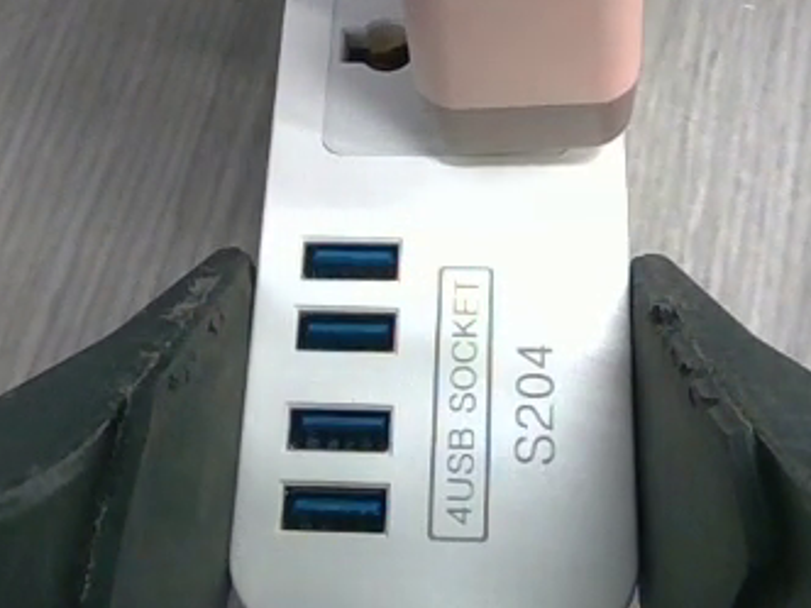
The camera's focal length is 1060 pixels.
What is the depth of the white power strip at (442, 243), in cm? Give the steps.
True span ≈ 4.8 cm
Endpoints: (261, 227), (626, 261)
Apparent span = √((626 - 261)² + (261 - 227)²) = 367 px
Distance = focal length · true span / apparent span = 1060 · 4.8 / 367 = 13.9 cm
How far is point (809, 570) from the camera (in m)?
0.068
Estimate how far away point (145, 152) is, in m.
0.184
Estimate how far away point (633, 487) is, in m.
0.124
